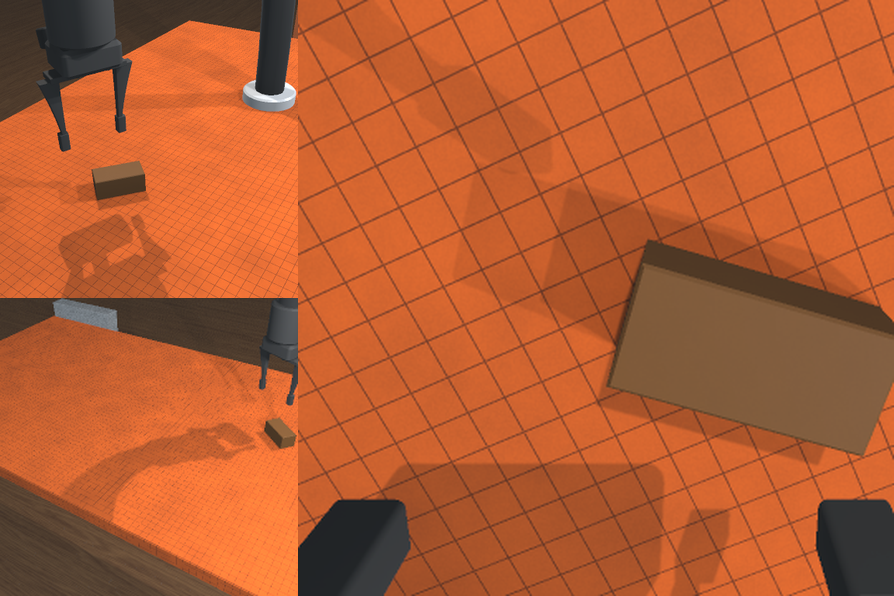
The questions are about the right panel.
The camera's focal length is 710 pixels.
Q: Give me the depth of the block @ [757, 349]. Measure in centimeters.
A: Around 15.9 centimeters
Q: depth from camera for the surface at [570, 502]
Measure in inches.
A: Around 8.2 inches
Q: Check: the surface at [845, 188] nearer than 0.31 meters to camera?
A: Yes
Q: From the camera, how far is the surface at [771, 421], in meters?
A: Around 0.164 meters
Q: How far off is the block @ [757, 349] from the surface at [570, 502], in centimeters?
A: Around 8.1 centimeters
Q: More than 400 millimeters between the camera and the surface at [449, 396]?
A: No
